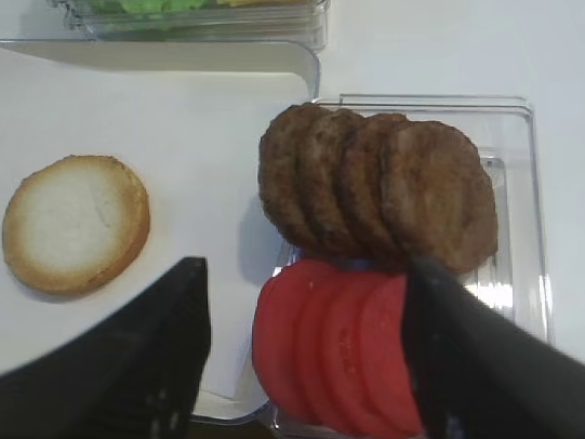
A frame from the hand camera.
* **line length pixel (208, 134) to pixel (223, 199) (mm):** 55
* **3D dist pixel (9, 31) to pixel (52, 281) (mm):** 243
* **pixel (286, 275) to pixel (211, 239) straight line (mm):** 94
